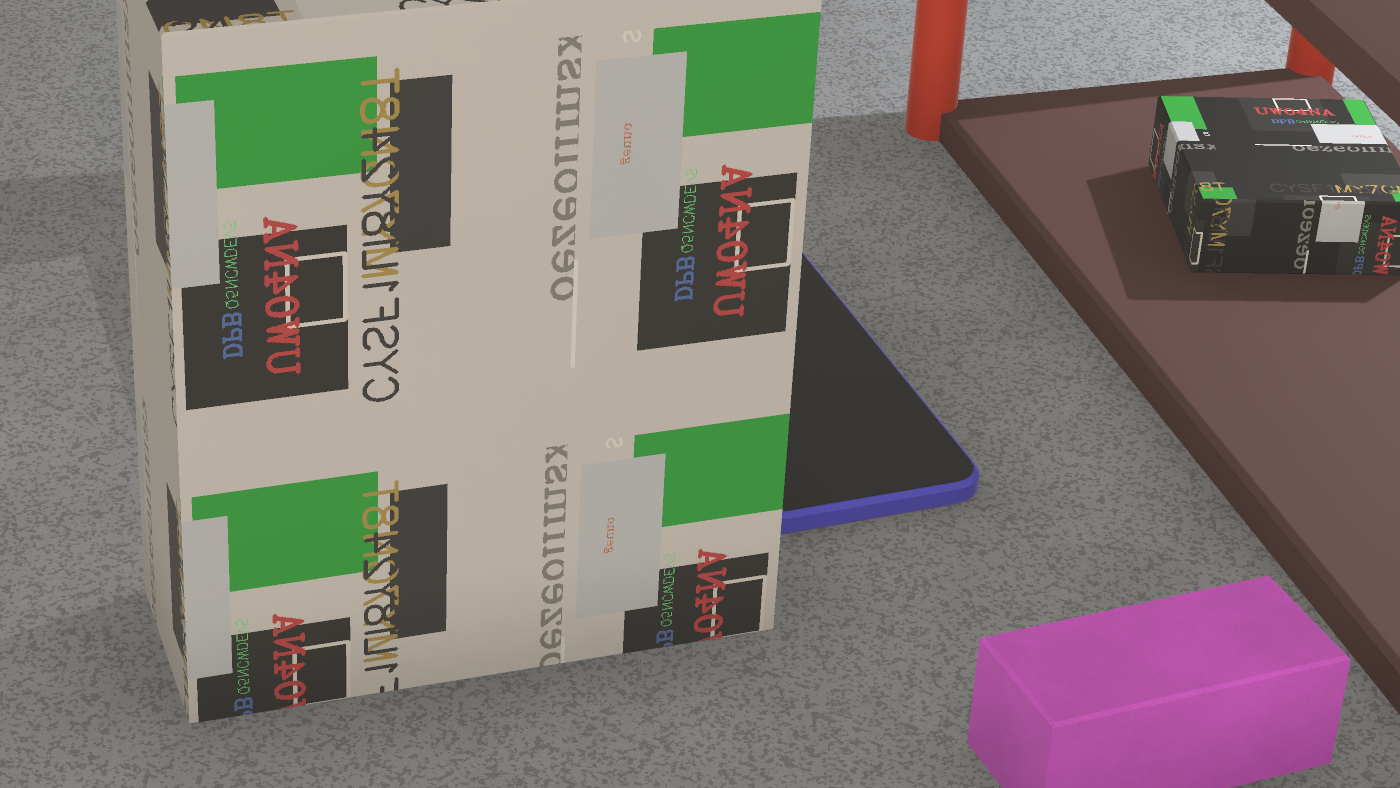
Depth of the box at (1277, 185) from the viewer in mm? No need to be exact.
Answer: about 1076 mm
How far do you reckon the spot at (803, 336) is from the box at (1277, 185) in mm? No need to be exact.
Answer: about 174 mm
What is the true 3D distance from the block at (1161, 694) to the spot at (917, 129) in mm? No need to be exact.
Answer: about 391 mm
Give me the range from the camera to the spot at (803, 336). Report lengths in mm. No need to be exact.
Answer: about 1036 mm
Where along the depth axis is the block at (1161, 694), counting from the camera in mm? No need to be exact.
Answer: about 831 mm
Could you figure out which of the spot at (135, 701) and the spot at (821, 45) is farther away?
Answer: the spot at (821, 45)
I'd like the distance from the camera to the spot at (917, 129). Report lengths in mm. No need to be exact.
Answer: about 1178 mm
